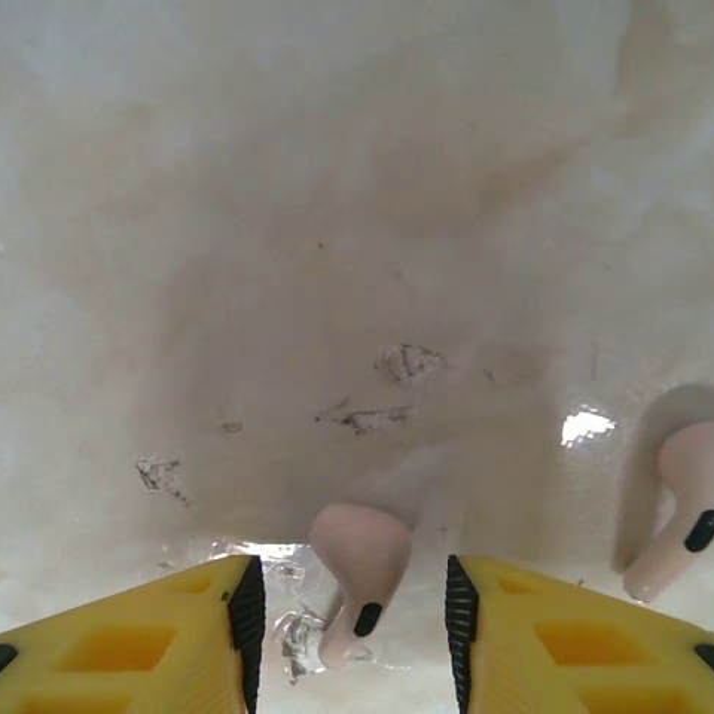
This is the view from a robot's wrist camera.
Q: What's the distance to the pale pink earbud located at [357, 571] from the camera position, in cm?
A: 9.1
Q: I'm trying to aim at the pale pink earbud located at [357, 571] — tell me the sideways and up/down shift. In cm, please.
A: right by 0.0, up by 0.3
